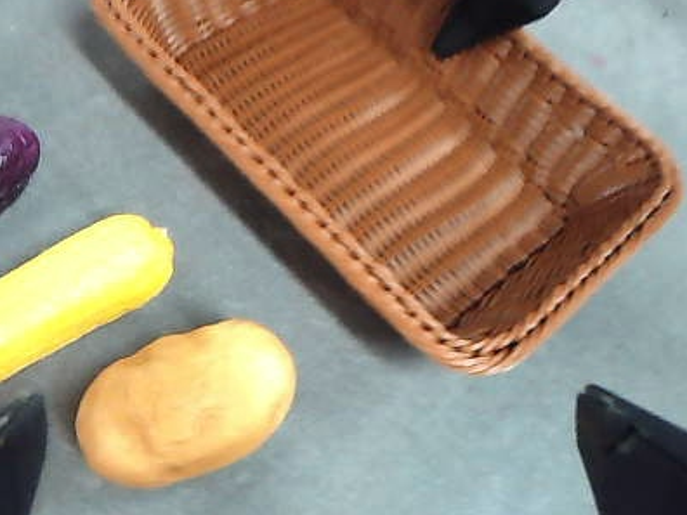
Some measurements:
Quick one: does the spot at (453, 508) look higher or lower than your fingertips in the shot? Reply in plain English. The spot at (453, 508) is lower in the shot.
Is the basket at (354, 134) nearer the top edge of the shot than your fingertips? Yes.
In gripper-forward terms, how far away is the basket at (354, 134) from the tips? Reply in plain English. About 13.7 inches, forward only.
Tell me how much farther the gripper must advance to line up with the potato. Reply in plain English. 6.2 inches or so.
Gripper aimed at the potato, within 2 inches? No
